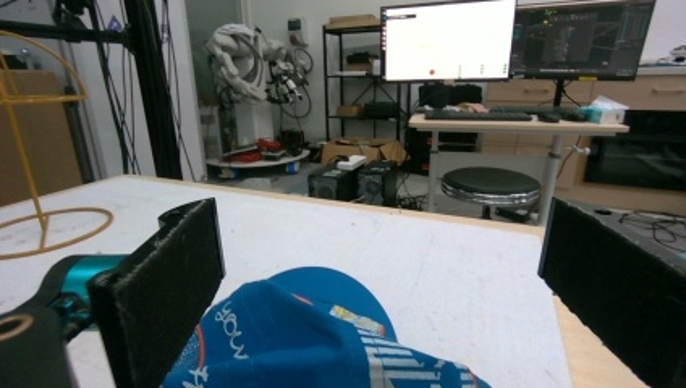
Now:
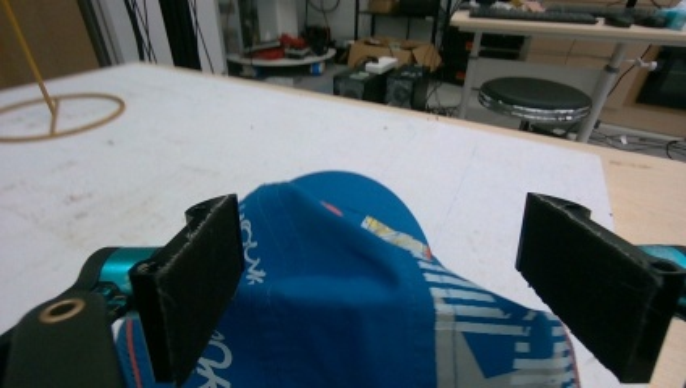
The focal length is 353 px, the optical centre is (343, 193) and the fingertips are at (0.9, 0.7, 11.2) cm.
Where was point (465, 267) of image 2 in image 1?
[426, 345]
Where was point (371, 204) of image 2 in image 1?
[339, 294]
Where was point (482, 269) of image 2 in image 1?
[441, 345]
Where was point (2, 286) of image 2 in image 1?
out of view
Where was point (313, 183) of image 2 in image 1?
[287, 279]
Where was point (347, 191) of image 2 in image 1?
[317, 284]
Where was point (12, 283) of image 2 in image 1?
out of view
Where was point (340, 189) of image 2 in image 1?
[312, 283]
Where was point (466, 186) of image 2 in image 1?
[426, 272]
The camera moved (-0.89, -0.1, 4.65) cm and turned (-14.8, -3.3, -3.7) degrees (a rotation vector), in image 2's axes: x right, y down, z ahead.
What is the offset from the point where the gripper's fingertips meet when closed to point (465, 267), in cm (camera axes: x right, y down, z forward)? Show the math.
Same point in image 1: (426, 345)
Lens distortion: small
With the camera's turn undone = (426, 345) rotated by (14.8, 3.3, 3.7) degrees = (434, 252)
Shift in x = 434 - 465 = -31 px
Pixels from centre = 434 - 343 = 91 px
Depth = (focal length · move right - pixels from centre · move ahead) / shift = (353 · (-0.89) - 91 · 4.65) / (-31) = (-314.17 - 423.15) / (-31) = -737.32 / (-31) = 23.8 cm
Right of the camera = (x - centre x) · depth / focal length = (465 - 343) · 23.8 / 353 = 8.2 cm
Down from the camera = (y - centre y) · depth / focal length = (267 - 193) · 23.8 / 353 = 5.0 cm
Offset = (right, down, depth) - fingertips = (8.2, 5.0, 23.8) - (0.9, 0.7, 11.2) = (7.3, 4.3, 12.6) cm
If I closed now, would that point be between the fingertips? no
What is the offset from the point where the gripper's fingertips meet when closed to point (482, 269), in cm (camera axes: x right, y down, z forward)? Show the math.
Same point in image 1: (441, 345)
Lens distortion: small
With the camera's turn undone = (441, 345) rotated by (14.8, 3.3, 3.7) degrees = (448, 253)
Shift in x = 448 - 482 = -34 px
Pixels from centre = 448 - 343 = 105 px
Depth = (focal length · move right - pixels from centre · move ahead) / shift = (353 · (-0.89) - 105 · 4.65) / (-34) = (-314.17 - 488.25) / (-34) = -802.42 / (-34) = 23.6 cm
Right of the camera = (x - centre x) · depth / focal length = (482 - 343) · 23.6 / 353 = 9.3 cm
Down from the camera = (y - centre y) · depth / focal length = (269 - 193) · 23.6 / 353 = 5.1 cm
Offset = (right, down, depth) - fingertips = (9.3, 5.1, 23.6) - (0.9, 0.7, 11.2) = (8.4, 4.4, 12.4) cm
If I closed now, would that point be between the fingertips? no
